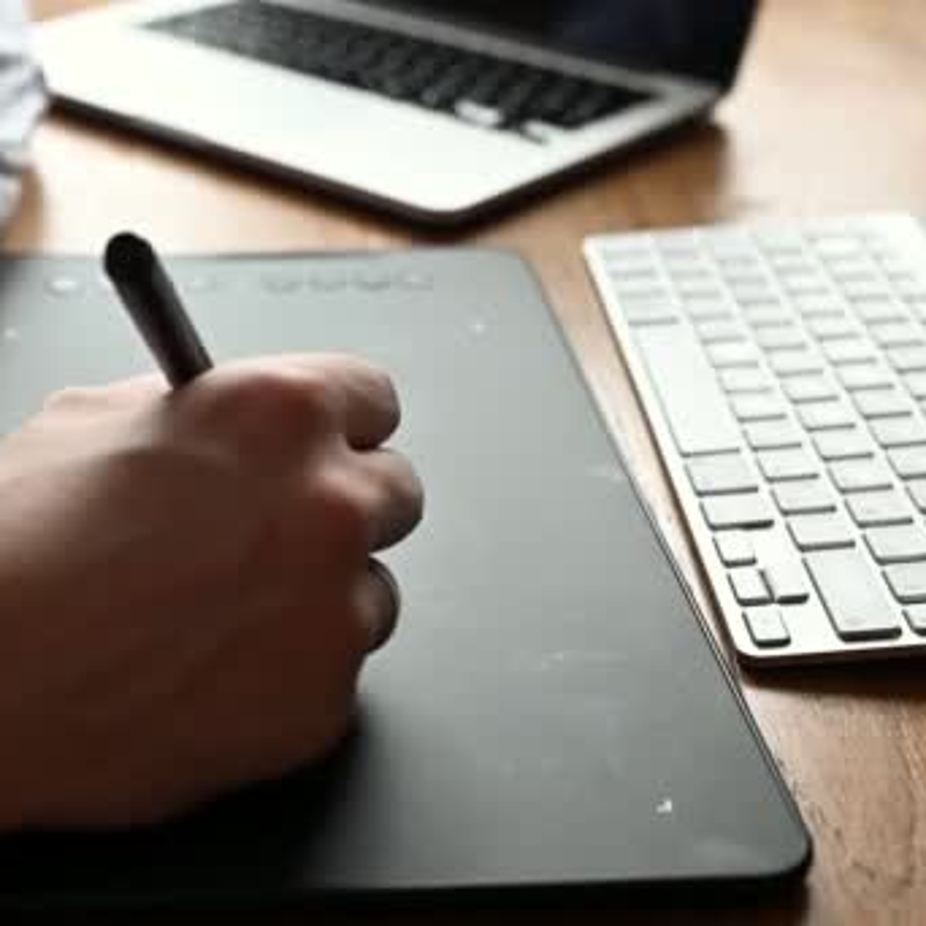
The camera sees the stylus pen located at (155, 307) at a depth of 0.659 metres.
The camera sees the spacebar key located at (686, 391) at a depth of 0.836 metres.
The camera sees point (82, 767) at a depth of 0.632 metres.
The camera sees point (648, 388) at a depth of 0.842 metres.
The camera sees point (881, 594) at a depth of 0.716 metres.
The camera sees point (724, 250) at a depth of 0.944 metres.
